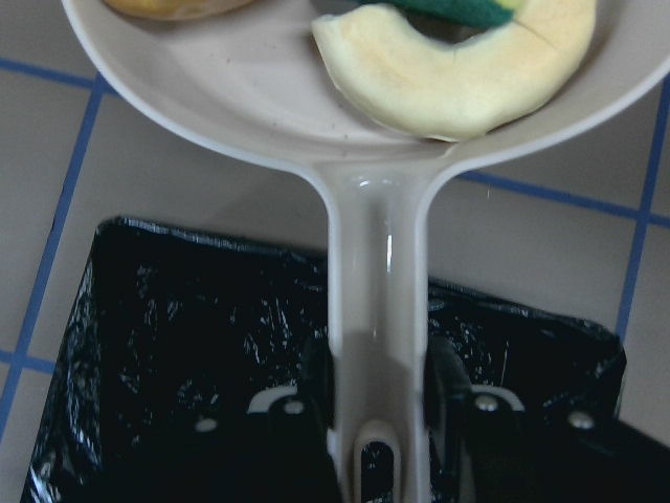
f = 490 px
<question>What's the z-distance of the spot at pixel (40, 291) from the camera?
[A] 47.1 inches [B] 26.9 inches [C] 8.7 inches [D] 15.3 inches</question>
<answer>D</answer>
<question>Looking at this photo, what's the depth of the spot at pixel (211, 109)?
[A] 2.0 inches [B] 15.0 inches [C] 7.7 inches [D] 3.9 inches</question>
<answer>C</answer>
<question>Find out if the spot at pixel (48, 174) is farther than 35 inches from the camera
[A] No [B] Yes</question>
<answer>A</answer>
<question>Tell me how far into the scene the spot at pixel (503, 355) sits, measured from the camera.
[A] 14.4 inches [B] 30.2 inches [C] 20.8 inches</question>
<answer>A</answer>
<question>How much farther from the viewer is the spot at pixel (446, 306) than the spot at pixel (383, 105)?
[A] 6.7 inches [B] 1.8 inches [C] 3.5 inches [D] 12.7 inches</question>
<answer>A</answer>
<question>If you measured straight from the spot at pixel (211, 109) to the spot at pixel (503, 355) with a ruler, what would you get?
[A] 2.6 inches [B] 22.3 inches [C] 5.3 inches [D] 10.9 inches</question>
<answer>D</answer>
